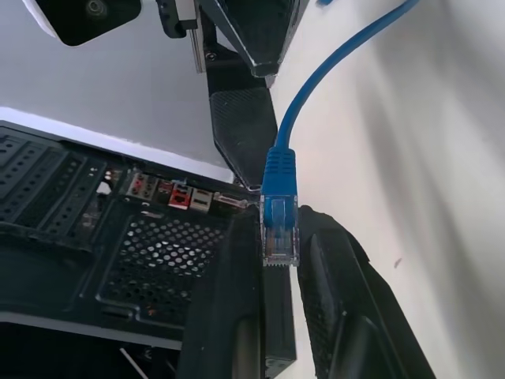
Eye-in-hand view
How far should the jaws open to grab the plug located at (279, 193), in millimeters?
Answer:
About 10 millimeters
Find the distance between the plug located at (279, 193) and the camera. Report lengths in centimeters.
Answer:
About 8.9 centimeters
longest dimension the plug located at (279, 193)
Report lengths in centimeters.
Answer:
About 3.6 centimeters
